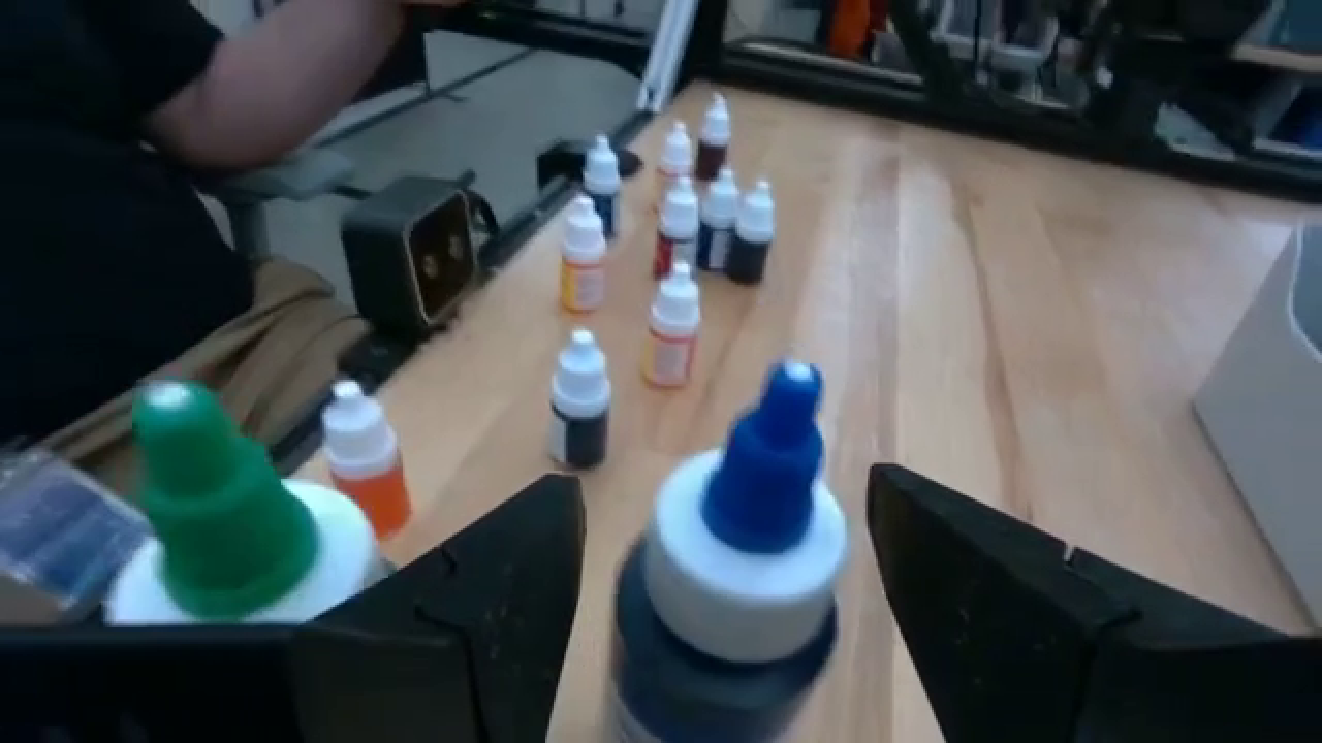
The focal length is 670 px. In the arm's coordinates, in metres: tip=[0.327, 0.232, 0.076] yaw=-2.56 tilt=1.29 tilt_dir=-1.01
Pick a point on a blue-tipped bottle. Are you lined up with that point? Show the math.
Blue-tipped bottle: at (732, 568)
Where the gripper would land if lowered straight down: (682, 736)
Gap right in the image: about -0.003 m
Gap up in the image: about -0.022 m, after correcting for the viewing angle (in raw pixels, the point is above the landing spot)
Image right, in the arm's axes = (cos(yaw), sin(yaw)) = (cos(-2.56), sin(-2.56)) = (-0.836, -0.549)
Image up, in the arm's axes = (-sin(yaw), cos(yaw)) = (0.549, -0.836)
Move = gap right * image right + gap up * image up = -0.003 * (-0.836, -0.549) + (-0.022) * (0.549, -0.836) = (-0.010, 0.020) m
Goal = tip + move = (0.327, 0.232) + (-0.010, 0.020) = (0.317, 0.252) m
Length of the move = sqrt((-0.010)^2 + 0.020^2) = 0.022 m
Lined up (within 0.02 m)? 0.022 >= 0.02, so no
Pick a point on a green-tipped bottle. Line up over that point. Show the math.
Green-tipped bottle: at (259, 554)
Where the gripper would land if lowered straight down: (682, 736)
Gap right in the image: about -0.053 m
Gap up in the image: about -0.033 m, after correcting for the viewing angle (in raw pixels, the point is above the landing spot)
Image right, in the arm's axes = (cos(yaw), sin(yaw)) = (cos(-2.56), sin(-2.56)) = (-0.836, -0.549)
Image up, in the arm's axes = (-sin(yaw), cos(yaw)) = (0.549, -0.836)
Move = gap right * image right + gap up * image up = -0.053 * (-0.836, -0.549) + (-0.033) * (0.549, -0.836) = (0.026, 0.057) m
Goal = tip + move = (0.327, 0.232) + (0.026, 0.057) = (0.353, 0.289) m
Length of the move = sqrt(0.026^2 + 0.057^2) = 0.063 m
Already lined up (within 0.02 m)? 0.063 >= 0.02, so no
